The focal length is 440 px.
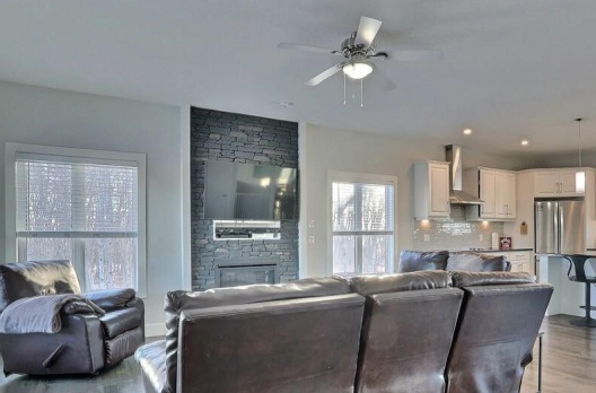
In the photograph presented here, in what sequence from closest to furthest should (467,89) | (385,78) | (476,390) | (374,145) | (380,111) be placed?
(476,390), (385,78), (467,89), (380,111), (374,145)

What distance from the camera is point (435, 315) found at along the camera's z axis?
2055mm

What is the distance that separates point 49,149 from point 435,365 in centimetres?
448

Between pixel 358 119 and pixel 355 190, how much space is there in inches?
47.7

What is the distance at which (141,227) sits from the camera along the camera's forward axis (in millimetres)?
5194

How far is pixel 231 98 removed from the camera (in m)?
5.25

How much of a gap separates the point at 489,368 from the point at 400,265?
3.12 meters

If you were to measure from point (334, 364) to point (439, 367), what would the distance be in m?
0.73

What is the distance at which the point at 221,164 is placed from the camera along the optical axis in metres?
5.70

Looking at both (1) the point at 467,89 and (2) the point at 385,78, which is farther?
(1) the point at 467,89

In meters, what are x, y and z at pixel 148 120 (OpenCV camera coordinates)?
(-1.70, -0.85, 5.39)

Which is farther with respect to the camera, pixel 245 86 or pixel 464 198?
pixel 464 198

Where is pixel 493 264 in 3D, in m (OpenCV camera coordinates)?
(1.83, 0.64, 3.87)

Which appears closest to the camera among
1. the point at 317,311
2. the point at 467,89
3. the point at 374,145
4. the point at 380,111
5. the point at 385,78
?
the point at 317,311

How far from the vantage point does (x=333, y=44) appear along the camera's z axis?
370cm

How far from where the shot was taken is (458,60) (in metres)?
3.93

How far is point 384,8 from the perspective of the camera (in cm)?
309

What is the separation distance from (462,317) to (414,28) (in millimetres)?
2212

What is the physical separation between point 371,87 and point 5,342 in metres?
4.05

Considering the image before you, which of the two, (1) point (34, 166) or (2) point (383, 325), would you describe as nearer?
(2) point (383, 325)

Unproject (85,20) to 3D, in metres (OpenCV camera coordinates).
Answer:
(-1.50, -1.23, 3.45)

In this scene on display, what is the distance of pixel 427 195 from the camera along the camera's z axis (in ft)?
22.9

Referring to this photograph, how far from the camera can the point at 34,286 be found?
401 centimetres
